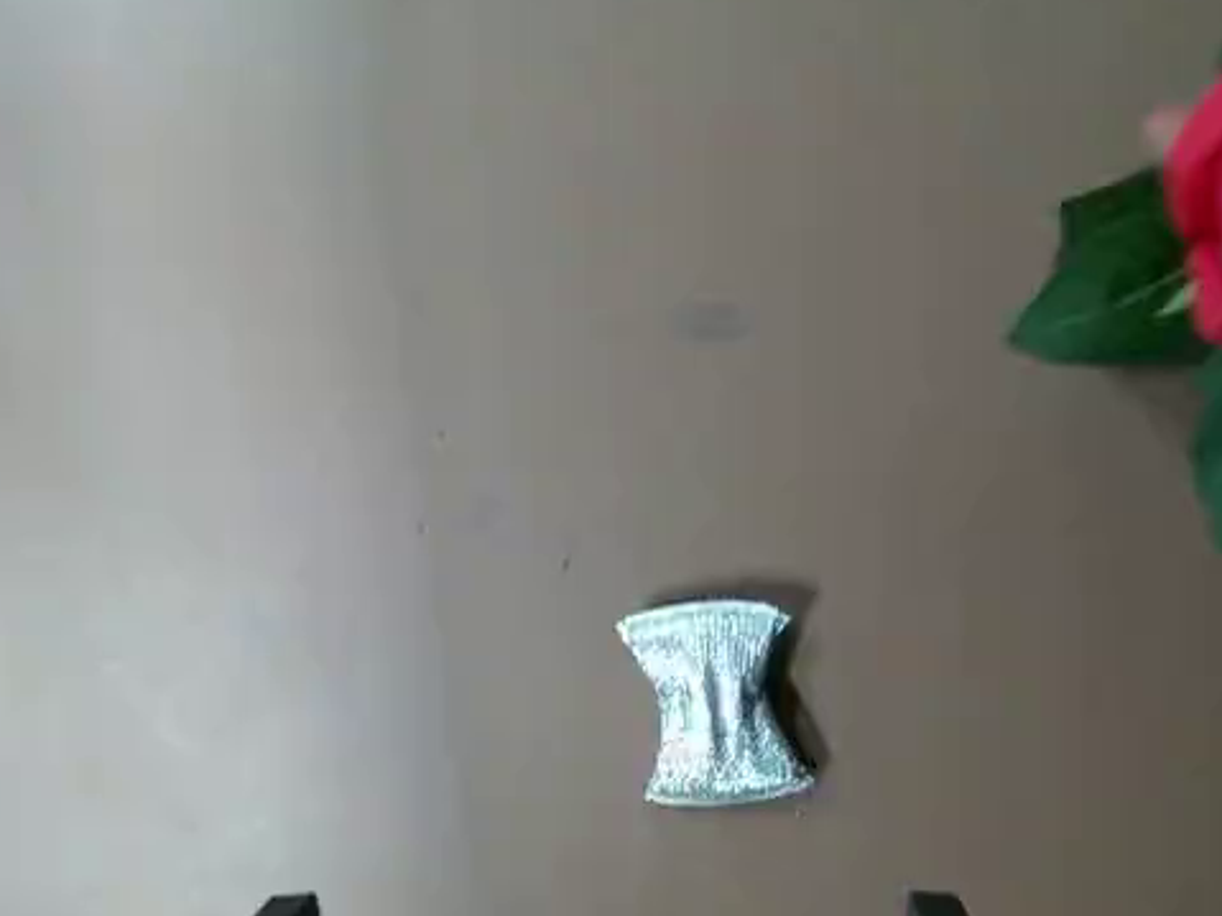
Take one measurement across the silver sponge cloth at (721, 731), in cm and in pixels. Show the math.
Real size ~ 11.9 cm
Endpoints: (700, 600), (734, 804)
Size in the image = sqrt((734 - 700)**2 + (804 - 600)**2) = 207 px
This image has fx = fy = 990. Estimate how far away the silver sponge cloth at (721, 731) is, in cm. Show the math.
Distance from the camera = focal length * real size / size in the image = 990 * 11.9 / 207 = 56.9 cm
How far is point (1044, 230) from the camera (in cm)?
51.6
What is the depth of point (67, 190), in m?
0.551
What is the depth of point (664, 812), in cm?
58.0
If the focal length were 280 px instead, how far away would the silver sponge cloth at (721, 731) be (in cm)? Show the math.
Distance from the camera = focal length * real size / size in the image = 280 * 11.9 / 207 = 16.1 cm
